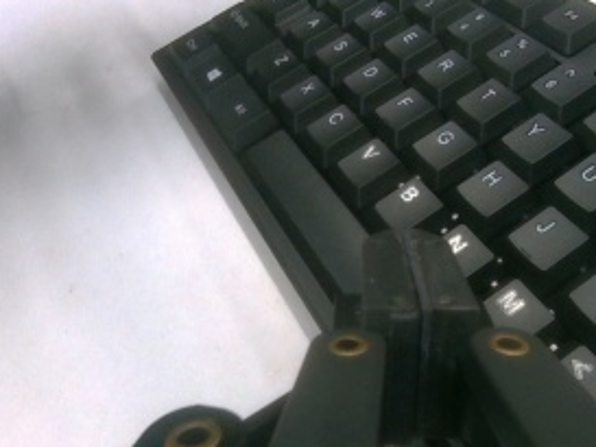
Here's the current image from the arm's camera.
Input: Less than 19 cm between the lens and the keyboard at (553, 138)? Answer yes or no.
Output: Yes
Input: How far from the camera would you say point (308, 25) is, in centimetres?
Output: 17.3 cm
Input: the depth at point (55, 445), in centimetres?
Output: 13.3 cm
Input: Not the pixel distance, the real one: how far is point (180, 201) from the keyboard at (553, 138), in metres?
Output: 0.120 m
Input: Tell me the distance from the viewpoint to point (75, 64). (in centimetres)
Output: 23.8 cm
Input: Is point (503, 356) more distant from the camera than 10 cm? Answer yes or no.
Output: No
